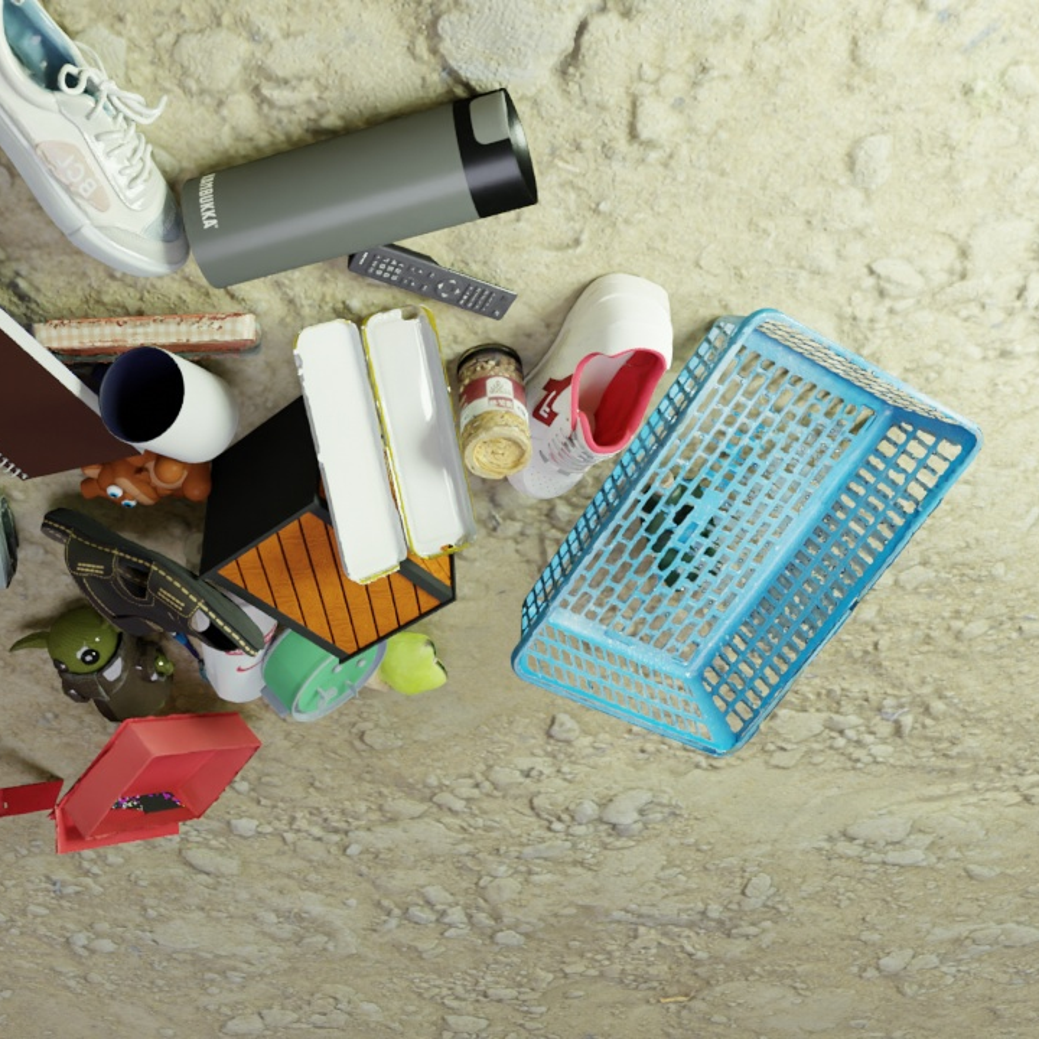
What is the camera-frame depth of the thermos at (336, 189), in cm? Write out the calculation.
Edges: (186, 238), (527, 144)
Physical size across the view ≈ 25.2 cm
Size in the image = sqrt((527 - 186)^2 + (238 - 144)^2) = 354 px
Focal length ≈ 1320 px
Depth = focal length * physical size / size in the image = 1320 * 25.2 / 354 = 94.0 cm
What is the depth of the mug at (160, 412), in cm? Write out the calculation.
Edges: (98, 404), (236, 404)
Physical size across the view ≈ 11.3 cm
Size in the image = 236 - 98 = 138 px
Depth = focal length * physical size / size in the image = 1320 * 11.3 / 138 = 108.1 cm
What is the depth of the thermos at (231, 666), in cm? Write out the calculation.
Edges: (274, 618), (214, 693)
Physical size across the view ≈ 9.5 cm
Size in the image = sqrt((274 - 214)^2 + (693 - 618)^2) = 96 px
Depth = focal length * physical size / size in the image = 1320 * 9.5 / 96 = 130.6 cm
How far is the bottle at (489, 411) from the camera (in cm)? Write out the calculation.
Edges: (485, 344), (498, 479)
Physical size across the view ≈ 11.2 cm
Size in the image = sqrt((498 - 485)^2 + (479 - 344)^2) = 136 px
Depth = focal length * physical size / size in the image = 1320 * 11.2 / 136 = 108.7 cm
